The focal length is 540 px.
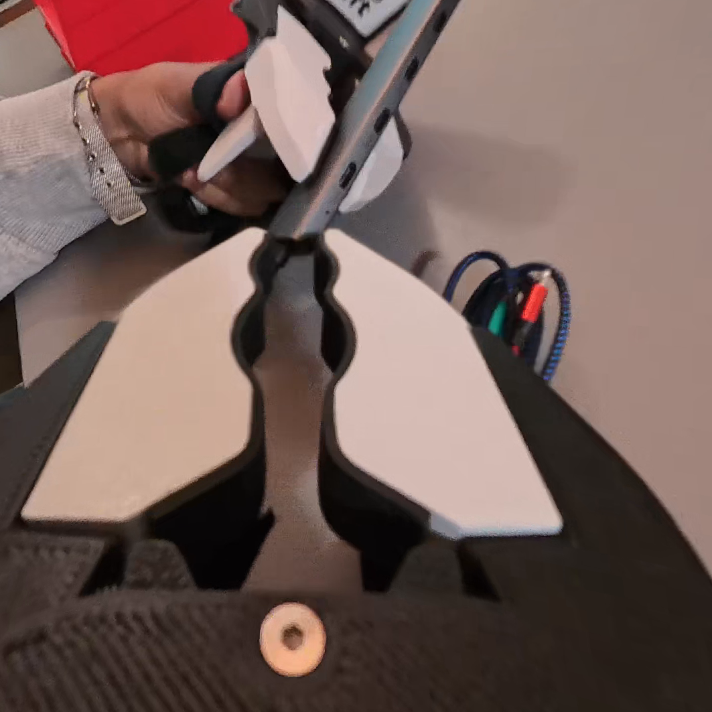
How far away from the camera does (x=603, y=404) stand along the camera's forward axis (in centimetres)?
19.3

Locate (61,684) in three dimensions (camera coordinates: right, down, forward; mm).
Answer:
(-26, 28, 50)

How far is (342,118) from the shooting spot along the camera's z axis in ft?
0.518

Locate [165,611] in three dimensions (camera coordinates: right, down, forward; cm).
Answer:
(-1.9, 2.4, 5.5)

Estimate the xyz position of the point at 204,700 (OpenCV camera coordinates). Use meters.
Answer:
(-0.014, 0.029, 0.051)

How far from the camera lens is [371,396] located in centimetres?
8.5

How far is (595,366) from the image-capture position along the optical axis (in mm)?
200

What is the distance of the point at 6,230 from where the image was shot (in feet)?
0.892

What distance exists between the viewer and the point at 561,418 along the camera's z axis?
0.281 feet

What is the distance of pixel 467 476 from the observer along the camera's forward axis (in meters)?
0.076

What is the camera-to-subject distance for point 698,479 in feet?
0.582

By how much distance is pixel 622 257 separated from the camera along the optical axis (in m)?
0.217
